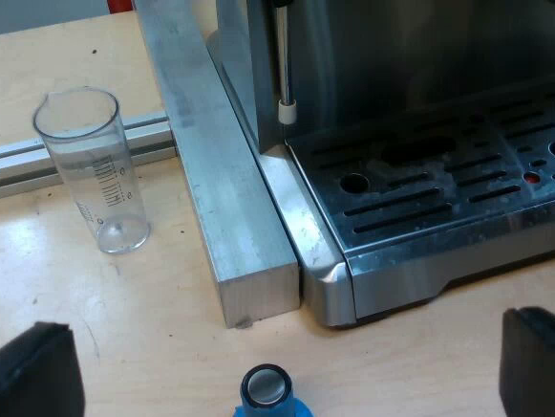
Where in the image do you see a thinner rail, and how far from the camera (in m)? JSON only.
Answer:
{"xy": [20, 162], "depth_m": 0.466}

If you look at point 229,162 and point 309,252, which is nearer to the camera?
point 309,252

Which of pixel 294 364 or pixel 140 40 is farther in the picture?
pixel 140 40

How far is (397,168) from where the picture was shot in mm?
399

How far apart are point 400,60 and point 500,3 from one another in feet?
0.246

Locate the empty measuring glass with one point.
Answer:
(95, 167)

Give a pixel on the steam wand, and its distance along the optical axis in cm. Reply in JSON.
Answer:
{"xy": [286, 56], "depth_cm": 37.0}

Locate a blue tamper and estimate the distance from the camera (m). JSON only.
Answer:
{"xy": [270, 408], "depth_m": 0.269}

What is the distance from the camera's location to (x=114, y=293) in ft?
1.336

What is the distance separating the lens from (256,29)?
360mm

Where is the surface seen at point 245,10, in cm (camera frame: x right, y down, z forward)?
(-2.0, -11.9, 35.6)

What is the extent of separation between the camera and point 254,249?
1.184 ft

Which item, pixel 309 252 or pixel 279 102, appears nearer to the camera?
pixel 309 252

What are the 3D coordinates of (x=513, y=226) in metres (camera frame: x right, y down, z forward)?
(0.147, 0.011, 0.364)

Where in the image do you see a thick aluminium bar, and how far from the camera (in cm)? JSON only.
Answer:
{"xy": [210, 175], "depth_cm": 41.2}

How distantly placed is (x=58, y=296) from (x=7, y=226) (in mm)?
92

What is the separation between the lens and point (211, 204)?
391mm

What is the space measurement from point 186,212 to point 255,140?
0.270ft

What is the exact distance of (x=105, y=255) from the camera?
0.431m

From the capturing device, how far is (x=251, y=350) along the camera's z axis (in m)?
0.370

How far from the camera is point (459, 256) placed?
0.360 m

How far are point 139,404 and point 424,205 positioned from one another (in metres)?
0.216
